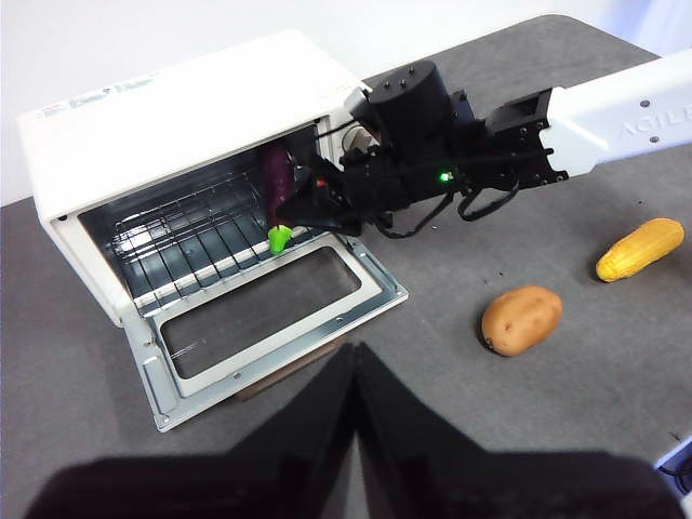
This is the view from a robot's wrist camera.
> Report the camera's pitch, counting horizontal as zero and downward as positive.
about 49 deg
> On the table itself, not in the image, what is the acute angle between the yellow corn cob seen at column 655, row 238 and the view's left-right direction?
about 30 deg
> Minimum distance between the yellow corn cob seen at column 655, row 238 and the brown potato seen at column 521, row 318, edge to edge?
about 0.094 meters
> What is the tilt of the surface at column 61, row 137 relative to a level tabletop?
about 0 deg
